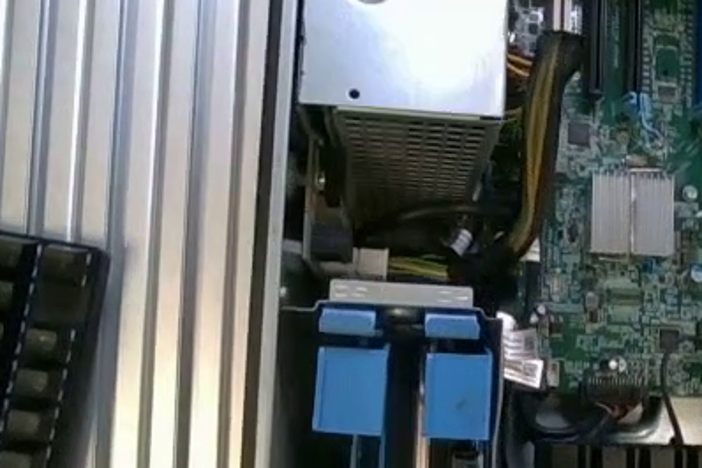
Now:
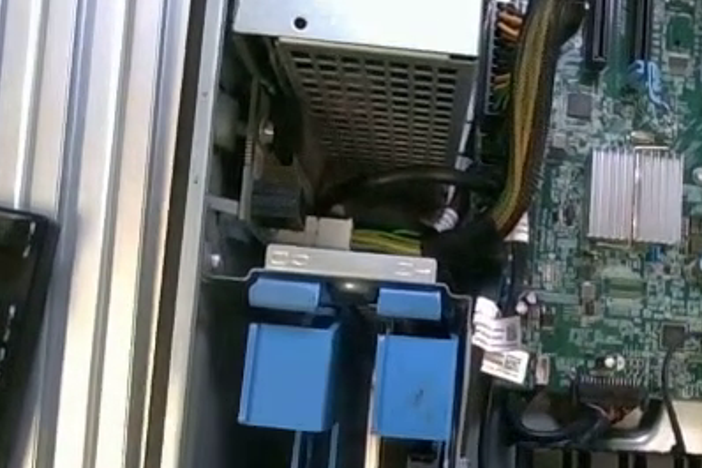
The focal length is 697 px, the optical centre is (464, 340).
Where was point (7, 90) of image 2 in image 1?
[57, 132]
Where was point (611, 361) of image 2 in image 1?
[614, 363]
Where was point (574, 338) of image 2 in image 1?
[580, 343]
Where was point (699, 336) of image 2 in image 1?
[692, 338]
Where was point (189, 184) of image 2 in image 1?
[268, 236]
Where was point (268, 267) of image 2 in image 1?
[332, 299]
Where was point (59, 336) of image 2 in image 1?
[111, 355]
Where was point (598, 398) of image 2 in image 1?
[604, 397]
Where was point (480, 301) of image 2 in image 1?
[502, 317]
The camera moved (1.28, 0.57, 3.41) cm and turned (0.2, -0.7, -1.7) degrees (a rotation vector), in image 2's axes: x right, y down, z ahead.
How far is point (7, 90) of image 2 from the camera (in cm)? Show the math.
In image 1: (57, 132)
Lens distortion: small
Corrected for the turn = (57, 132) rotated by (-0.2, 0.7, 1.7) degrees = (75, 124)
Shift in x = 75 - 7 = 68 px
Pixels from centre = 75 - 464 = -389 px
Depth = (focal length · move right - pixels from centre · move ahead) / shift = (697 · 1.28 - (-389) · 3.41) / 68 = (892.16 - (-1326.49)) / 68 = 2218.65 / 68 = 32.6 cm
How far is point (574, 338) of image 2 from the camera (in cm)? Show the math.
In image 1: (580, 343)
Lens distortion: small
Corrected for the turn = (580, 343) rotated by (-0.2, 0.7, 1.7) degrees = (589, 349)
Shift in x = 589 - 574 = 15 px
Pixels from centre = 589 - 464 = 125 px
Depth = (focal length · move right - pixels from centre · move ahead) / shift = (697 · 1.28 - 125 · 3.41) / 15 = (892.16 - 426.25) / 15 = 465.91 / 15 = 31.1 cm
